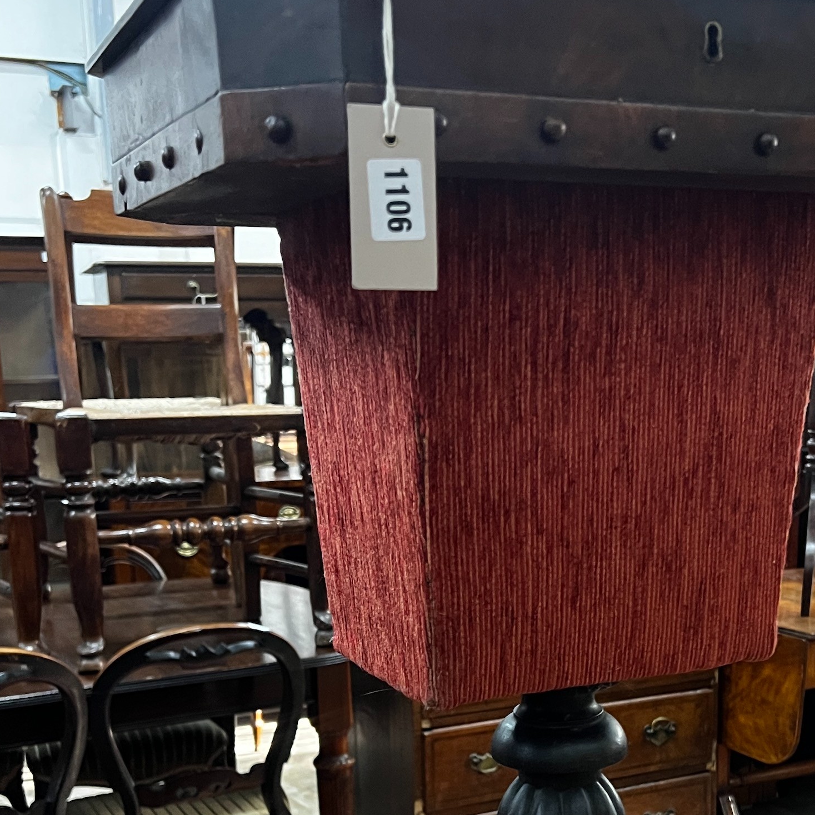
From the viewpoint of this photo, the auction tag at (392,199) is 102.8 cm away.
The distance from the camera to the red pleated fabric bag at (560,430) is 116.5 cm.
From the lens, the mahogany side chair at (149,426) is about 294.6 cm away.
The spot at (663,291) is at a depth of 117.0 cm.
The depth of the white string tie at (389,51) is 100.5 cm.
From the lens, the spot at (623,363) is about 117.1 cm away.
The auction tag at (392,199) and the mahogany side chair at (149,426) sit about 199.2 cm from each other.
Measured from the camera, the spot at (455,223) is 110.7 cm away.
